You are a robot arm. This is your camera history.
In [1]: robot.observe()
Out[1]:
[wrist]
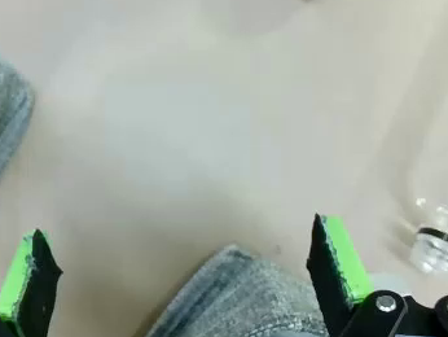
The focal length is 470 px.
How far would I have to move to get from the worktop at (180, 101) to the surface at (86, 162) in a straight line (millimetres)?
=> 59
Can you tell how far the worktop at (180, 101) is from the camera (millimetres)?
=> 244
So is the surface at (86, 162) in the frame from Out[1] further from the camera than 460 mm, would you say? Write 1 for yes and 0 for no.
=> 0
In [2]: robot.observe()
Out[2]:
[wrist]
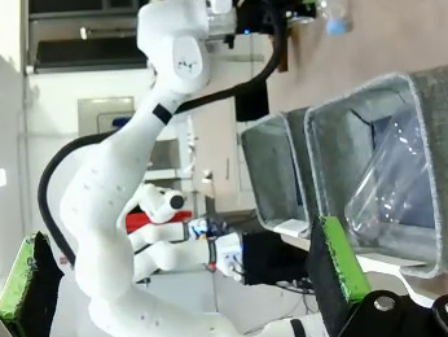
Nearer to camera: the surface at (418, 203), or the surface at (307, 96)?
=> surface at (418, 203)
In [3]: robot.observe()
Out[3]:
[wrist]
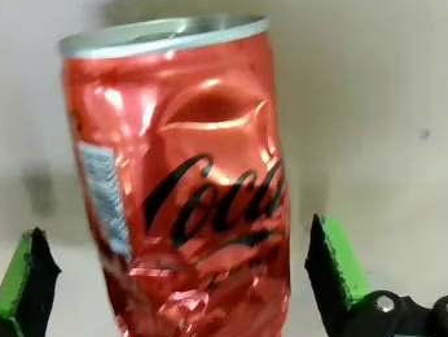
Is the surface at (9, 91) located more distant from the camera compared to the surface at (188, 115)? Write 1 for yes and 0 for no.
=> 1
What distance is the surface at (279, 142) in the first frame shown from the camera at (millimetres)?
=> 259
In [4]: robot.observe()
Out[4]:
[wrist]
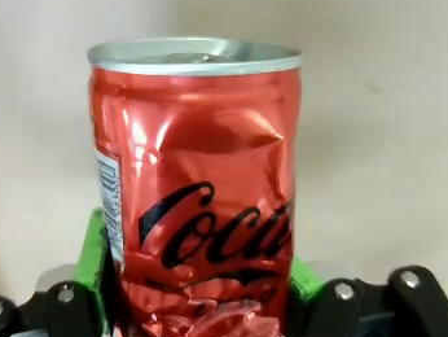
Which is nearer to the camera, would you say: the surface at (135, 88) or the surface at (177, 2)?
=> surface at (135, 88)
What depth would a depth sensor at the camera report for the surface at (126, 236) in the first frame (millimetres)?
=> 237
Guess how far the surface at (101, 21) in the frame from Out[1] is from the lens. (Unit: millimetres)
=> 233
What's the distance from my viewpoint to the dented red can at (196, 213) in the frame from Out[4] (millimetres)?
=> 99
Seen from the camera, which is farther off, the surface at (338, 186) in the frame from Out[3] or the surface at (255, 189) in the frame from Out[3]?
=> surface at (338, 186) in the frame from Out[3]
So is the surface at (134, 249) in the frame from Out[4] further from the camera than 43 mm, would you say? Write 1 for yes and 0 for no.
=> 1
